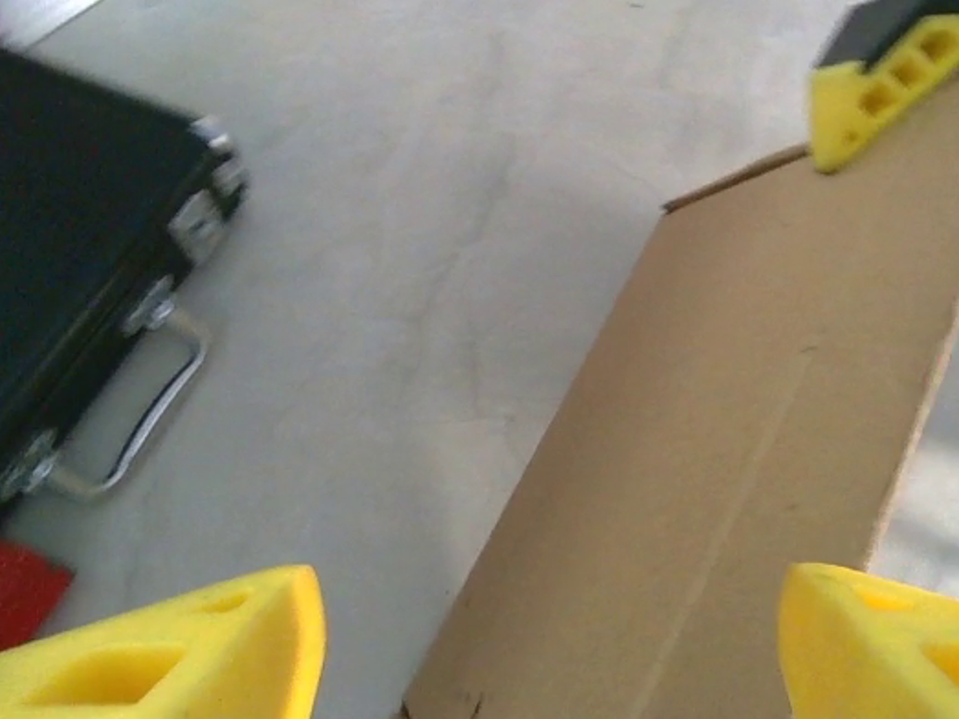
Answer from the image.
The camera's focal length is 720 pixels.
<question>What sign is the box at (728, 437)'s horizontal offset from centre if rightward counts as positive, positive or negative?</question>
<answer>positive</answer>
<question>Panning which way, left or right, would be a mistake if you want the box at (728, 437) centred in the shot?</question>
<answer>left</answer>
